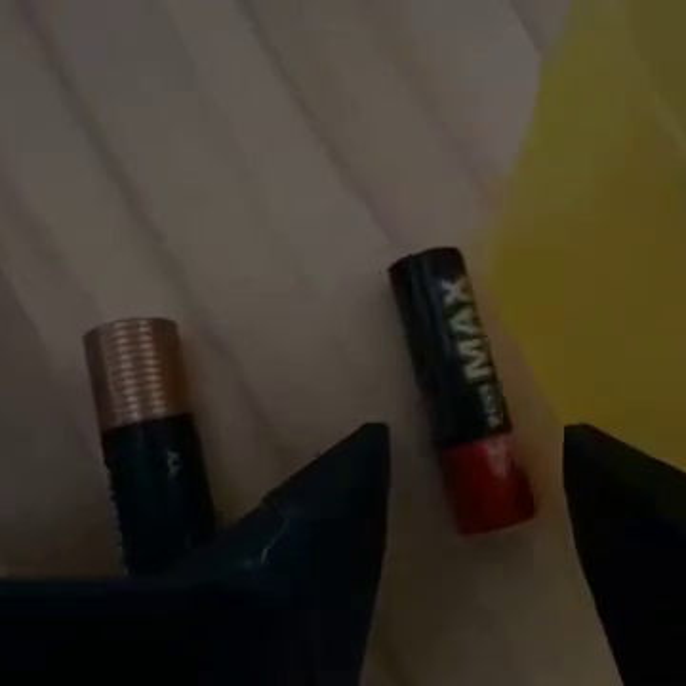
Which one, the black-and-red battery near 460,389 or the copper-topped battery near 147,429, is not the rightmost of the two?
The copper-topped battery.
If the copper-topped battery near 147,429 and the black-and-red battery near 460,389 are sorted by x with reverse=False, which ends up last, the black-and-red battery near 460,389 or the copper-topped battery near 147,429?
The black-and-red battery.
